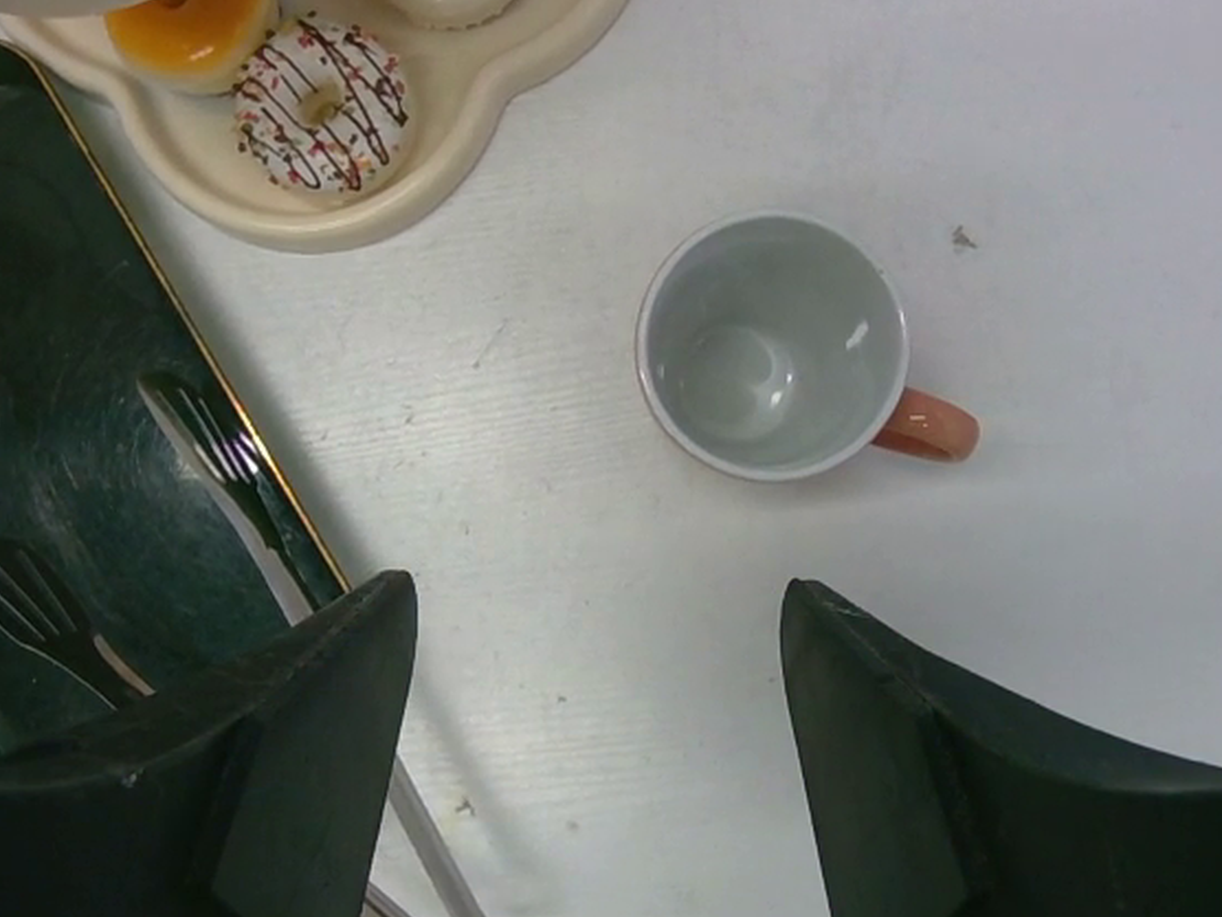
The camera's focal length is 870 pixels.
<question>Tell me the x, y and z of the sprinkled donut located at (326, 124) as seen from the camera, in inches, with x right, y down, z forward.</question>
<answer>(-4.3, -5.5, 13.0)</answer>
